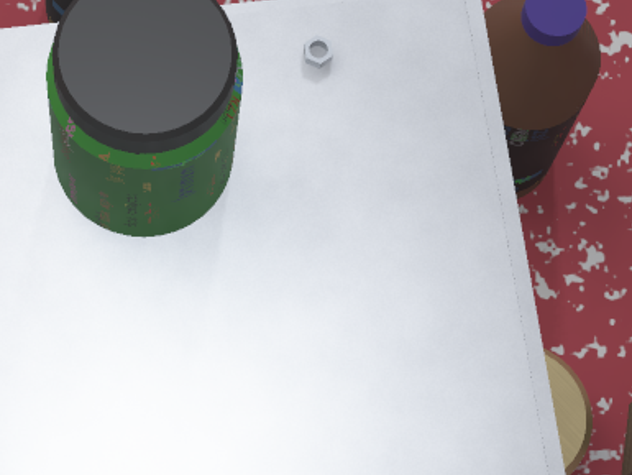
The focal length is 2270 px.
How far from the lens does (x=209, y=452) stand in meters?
0.766

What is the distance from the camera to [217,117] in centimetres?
70.9

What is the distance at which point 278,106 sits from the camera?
0.805 meters

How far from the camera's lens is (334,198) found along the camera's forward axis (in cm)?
79.7

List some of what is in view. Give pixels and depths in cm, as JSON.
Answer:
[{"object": "jar", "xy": [143, 102], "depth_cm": 69.8}]

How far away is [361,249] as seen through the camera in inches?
31.17

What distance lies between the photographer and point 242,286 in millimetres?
784

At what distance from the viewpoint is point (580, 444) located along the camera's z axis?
3.997 feet
